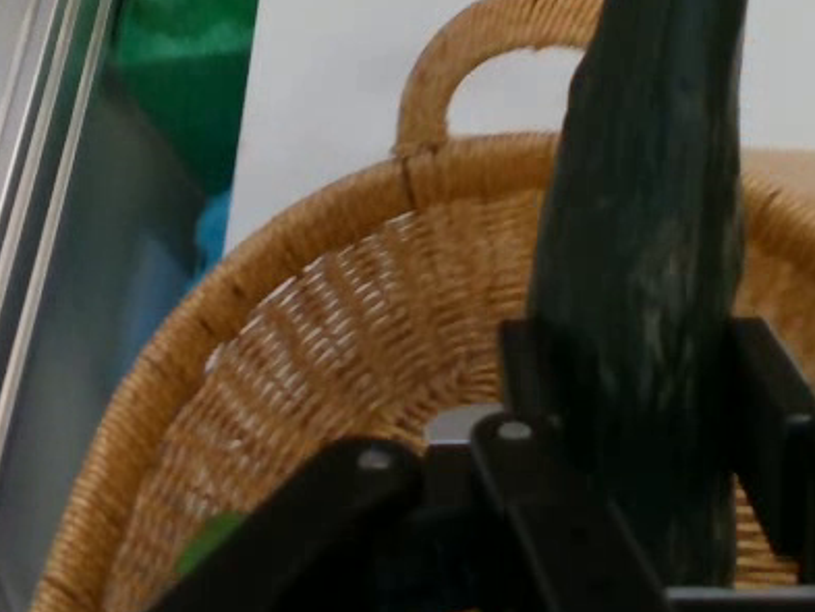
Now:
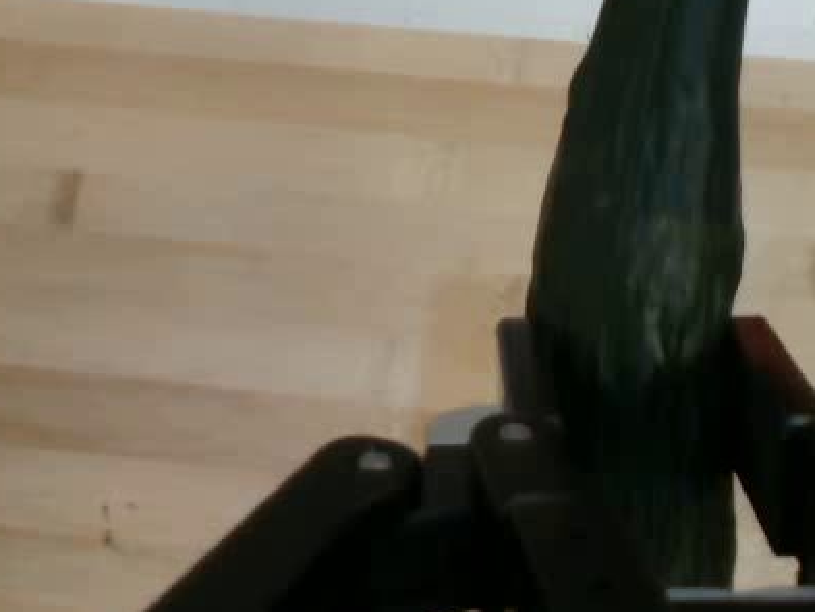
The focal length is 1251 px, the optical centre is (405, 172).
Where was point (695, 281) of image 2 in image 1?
moved
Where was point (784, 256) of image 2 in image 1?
out of view
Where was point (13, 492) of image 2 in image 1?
out of view
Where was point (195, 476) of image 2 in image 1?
out of view
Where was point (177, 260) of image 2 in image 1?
out of view
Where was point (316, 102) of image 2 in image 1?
out of view
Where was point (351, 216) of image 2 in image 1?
out of view
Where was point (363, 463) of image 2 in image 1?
on the gripper
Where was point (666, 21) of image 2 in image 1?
moved
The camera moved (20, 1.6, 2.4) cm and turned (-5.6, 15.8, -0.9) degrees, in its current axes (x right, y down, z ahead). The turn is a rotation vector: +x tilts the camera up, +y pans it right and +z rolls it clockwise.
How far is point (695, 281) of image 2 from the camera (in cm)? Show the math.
Match in image 1: it moved, so can't triangulate
Depth by eye ≈ 17.1 cm
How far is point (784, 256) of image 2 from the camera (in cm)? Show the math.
Match in image 1: out of view, so can't triangulate
Depth by eye ≈ 41.1 cm
